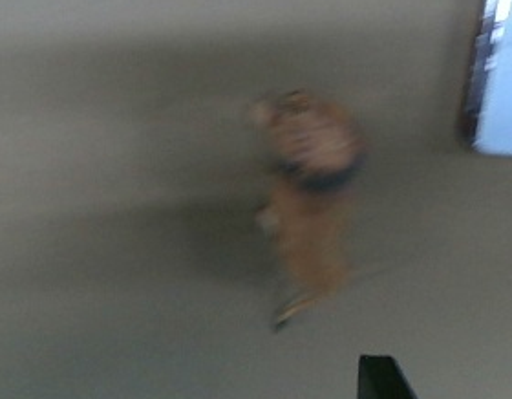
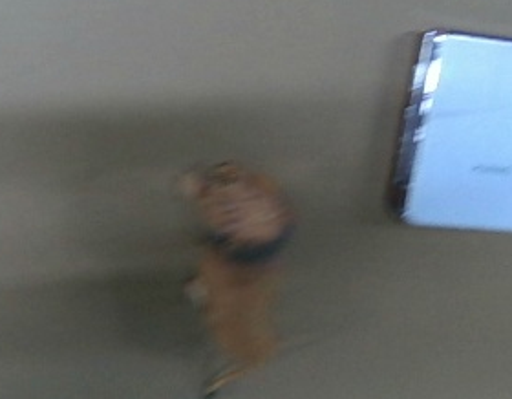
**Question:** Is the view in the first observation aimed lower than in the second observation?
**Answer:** yes

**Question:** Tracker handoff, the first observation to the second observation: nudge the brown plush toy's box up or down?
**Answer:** down

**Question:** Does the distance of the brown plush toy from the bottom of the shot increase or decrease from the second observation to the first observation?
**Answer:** increase

